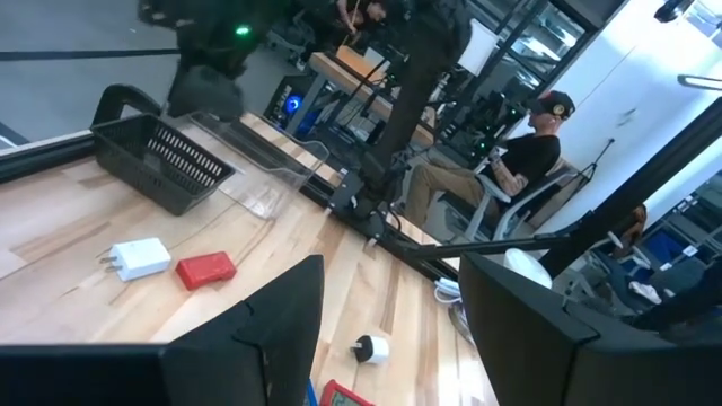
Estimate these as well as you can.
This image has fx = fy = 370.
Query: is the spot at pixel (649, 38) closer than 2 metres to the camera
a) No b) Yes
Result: a) No
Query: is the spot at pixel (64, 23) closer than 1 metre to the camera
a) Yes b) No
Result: b) No
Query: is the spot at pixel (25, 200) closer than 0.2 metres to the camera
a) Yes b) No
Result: b) No
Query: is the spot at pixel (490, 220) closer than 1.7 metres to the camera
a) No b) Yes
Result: a) No
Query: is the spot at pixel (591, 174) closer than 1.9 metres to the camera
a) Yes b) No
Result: b) No
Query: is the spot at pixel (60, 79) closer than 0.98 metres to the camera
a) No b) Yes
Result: a) No
